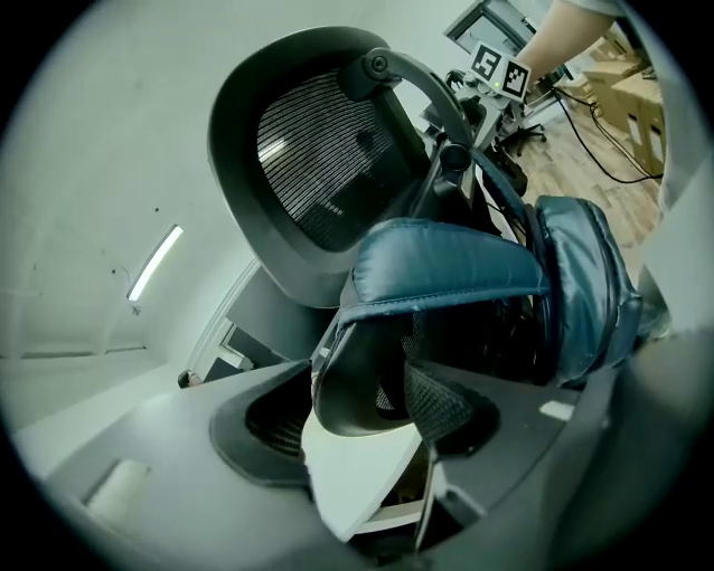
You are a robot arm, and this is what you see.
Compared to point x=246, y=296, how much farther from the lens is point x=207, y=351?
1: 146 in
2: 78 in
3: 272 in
2
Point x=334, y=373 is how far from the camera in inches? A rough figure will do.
3 in
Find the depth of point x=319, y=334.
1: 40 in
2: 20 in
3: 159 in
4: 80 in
2
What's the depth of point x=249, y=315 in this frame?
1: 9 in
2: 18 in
2
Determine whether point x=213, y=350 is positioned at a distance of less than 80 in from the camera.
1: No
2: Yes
1
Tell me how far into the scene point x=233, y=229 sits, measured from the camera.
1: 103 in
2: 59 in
1
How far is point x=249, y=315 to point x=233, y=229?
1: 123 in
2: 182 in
1
